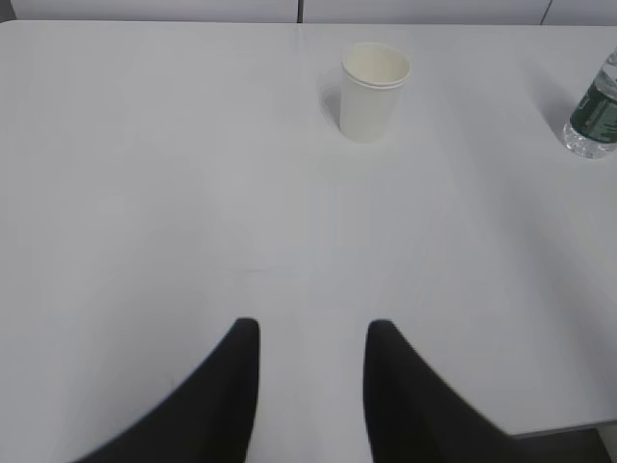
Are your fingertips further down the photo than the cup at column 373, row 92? yes
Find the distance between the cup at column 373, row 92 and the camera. ~45.9 centimetres
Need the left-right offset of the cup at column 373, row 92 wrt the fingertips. 5.8 centimetres to the right
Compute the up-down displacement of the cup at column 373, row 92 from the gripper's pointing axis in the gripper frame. 1.9 centimetres up
